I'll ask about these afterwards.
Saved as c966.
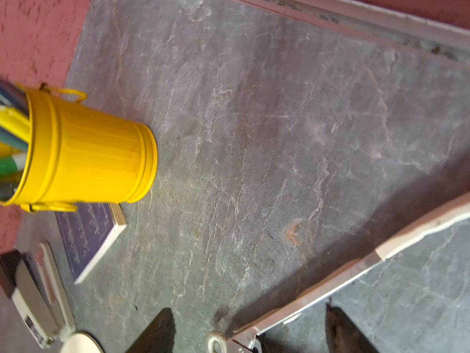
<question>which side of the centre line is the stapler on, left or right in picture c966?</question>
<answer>left</answer>
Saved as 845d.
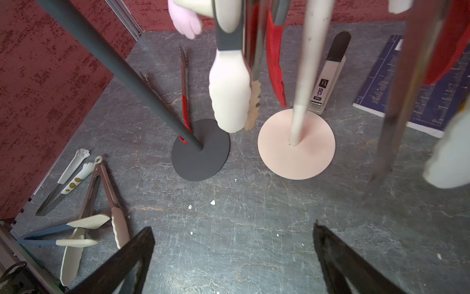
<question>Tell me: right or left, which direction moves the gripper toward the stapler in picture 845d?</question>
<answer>right</answer>
